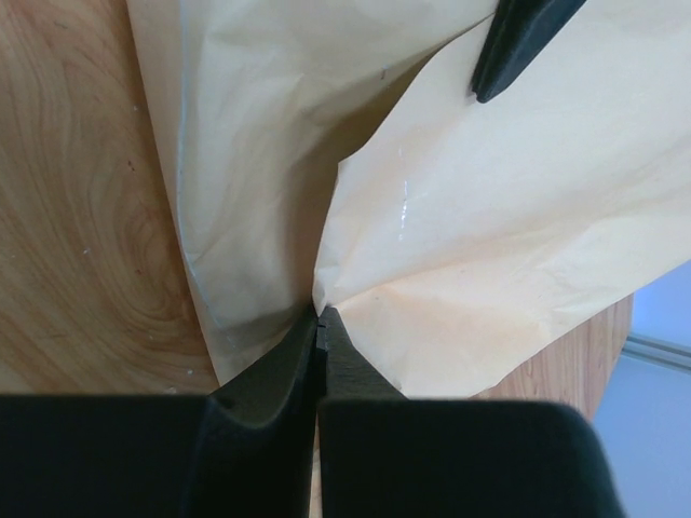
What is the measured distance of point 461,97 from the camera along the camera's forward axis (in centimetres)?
13.6

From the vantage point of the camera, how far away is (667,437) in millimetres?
650

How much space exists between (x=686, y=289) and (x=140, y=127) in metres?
0.765

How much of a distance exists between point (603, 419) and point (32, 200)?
79.4 centimetres

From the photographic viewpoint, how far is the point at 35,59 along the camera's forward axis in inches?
3.69

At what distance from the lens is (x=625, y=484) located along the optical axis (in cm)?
62.4

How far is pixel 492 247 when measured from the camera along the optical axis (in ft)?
0.603

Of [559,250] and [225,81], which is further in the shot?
[559,250]

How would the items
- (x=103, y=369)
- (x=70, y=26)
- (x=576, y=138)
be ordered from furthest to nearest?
(x=576, y=138) > (x=103, y=369) > (x=70, y=26)

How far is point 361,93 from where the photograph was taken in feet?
0.443

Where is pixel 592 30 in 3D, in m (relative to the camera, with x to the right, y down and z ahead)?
(0.079, -0.073, 0.148)

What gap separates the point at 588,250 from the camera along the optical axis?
0.715 feet

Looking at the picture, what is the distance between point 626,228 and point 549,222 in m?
0.059

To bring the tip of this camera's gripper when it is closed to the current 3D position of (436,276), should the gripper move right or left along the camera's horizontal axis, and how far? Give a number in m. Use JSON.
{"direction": "right", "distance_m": 0.043}

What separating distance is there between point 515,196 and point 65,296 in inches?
5.69

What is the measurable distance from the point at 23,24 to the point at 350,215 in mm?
87

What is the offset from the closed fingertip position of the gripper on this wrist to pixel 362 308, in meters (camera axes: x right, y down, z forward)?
(0.013, -0.002, 0.012)

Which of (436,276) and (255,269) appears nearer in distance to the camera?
(255,269)

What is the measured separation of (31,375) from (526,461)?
11.3cm

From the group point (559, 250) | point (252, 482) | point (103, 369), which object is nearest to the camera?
point (252, 482)

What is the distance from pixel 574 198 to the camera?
18.9cm

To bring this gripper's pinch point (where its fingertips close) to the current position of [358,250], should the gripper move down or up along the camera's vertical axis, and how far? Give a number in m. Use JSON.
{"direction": "up", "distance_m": 0.021}

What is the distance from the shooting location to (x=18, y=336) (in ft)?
0.334

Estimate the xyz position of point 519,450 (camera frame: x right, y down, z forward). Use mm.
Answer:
(12, 13, 31)

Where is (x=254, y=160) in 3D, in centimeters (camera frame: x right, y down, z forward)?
(-2.5, -2.8, 12.9)

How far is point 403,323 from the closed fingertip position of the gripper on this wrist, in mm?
37

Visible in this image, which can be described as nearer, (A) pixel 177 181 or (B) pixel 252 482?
(B) pixel 252 482
